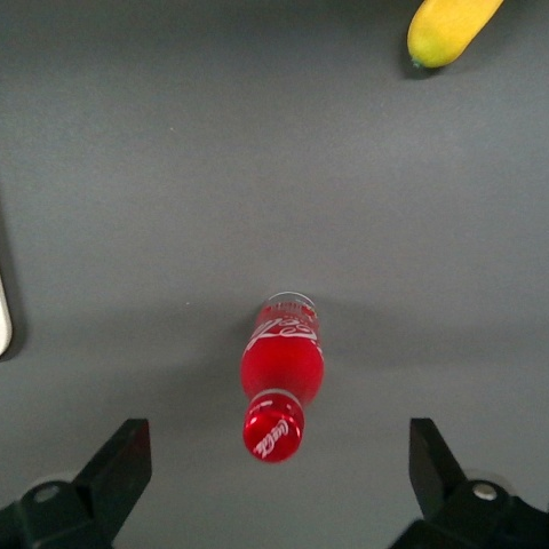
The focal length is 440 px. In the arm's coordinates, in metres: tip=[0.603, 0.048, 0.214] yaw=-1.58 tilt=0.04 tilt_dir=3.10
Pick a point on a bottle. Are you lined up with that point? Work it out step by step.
Bottle: at (280, 368)
Spot straight below the gripper: (286, 342)
Gap right in the image ≈ -0.003 m
Gap up in the image ≈ -0.007 m
Image right, in the arm's axes = (cos(yaw), sin(yaw)) = (cos(-1.58), sin(-1.58)) = (-0.009, -1.000)
Image up, in the arm's axes = (-sin(yaw), cos(yaw)) = (1.000, -0.009)
Move = gap right × image right + gap up × image up = -0.003 × (-0.009, -1.000) + (-0.007) × (1.000, -0.009) = (-0.007, 0.003) m
New position = tip + move = (0.603, 0.048) + (-0.007, 0.003) = (0.596, 0.051) m
Distance to move = √((-0.007)² + 0.003²) = 0.008 m
Lined up (within 0.02 m)? 0.008 < 0.02, so yes
